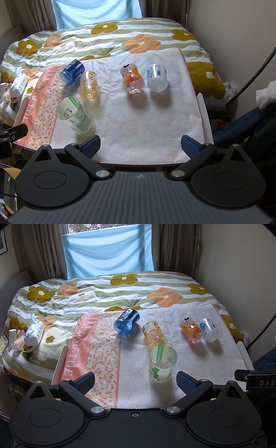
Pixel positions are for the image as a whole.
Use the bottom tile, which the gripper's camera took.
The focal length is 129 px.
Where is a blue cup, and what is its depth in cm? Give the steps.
Pixel: (127, 324)
Edge pixels: (118, 333), (134, 309)
Apparent span = √((134 - 118)² + (333 - 309)²) = 29 px
Physical span ≈ 10.1 cm
Distance = focal length × physical span / apparent span = 129 × 10.1 / 29 = 44.9 cm
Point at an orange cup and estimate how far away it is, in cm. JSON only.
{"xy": [190, 331], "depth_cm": 39.2}
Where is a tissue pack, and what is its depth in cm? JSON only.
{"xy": [33, 332], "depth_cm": 60.0}
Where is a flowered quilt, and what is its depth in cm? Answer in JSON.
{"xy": [120, 292], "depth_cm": 98.4}
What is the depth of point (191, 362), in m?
0.37
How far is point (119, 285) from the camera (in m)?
1.06
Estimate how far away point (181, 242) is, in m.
1.07
